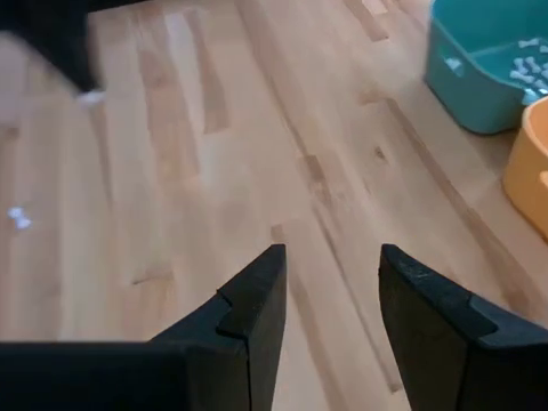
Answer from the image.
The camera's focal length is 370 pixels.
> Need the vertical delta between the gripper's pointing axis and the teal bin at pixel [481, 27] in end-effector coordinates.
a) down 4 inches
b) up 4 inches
b
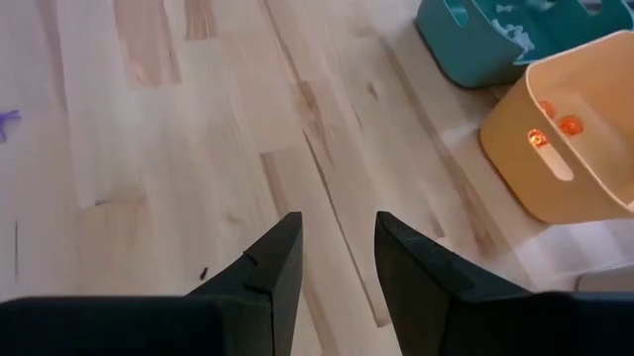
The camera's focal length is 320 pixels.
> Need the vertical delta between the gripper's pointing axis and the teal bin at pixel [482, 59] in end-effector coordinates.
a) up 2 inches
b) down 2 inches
a
